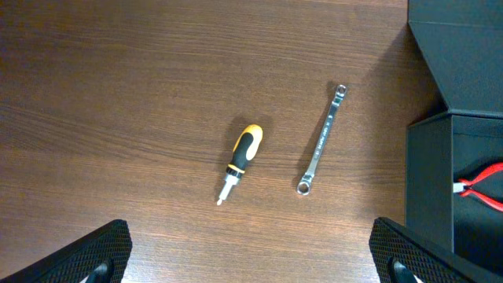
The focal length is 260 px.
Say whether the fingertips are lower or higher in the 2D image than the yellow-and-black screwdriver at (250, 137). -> Lower.
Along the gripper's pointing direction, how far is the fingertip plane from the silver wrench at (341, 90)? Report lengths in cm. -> 29.6
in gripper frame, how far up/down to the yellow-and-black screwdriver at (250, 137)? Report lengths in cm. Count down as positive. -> 7.2
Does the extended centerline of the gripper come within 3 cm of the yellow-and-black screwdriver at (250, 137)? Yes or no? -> No.
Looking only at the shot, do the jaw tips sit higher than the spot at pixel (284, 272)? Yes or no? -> Yes.
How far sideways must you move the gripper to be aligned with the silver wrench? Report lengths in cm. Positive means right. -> 13.0
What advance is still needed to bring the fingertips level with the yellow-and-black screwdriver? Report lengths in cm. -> 23.6
